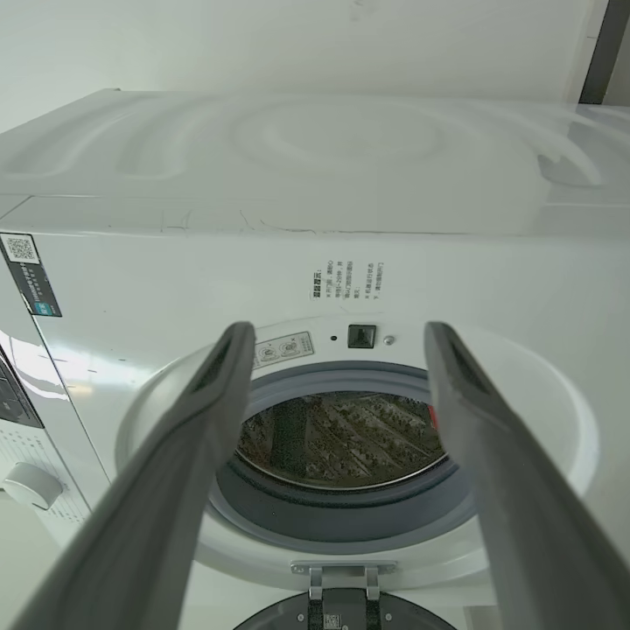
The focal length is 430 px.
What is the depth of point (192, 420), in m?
0.08
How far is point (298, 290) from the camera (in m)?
0.30
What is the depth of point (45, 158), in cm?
37.2
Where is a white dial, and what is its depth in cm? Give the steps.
Position in the image: (33, 486)
Opposite edges: (9, 473), (55, 500)
Apparent size = √((55 − 9)² + (500 − 473)²) = 53 px
Real size ≈ 5.2 cm
Depth = focal length × real size ÷ apparent size = 430 × 5.2 ÷ 53 = 42.2 cm
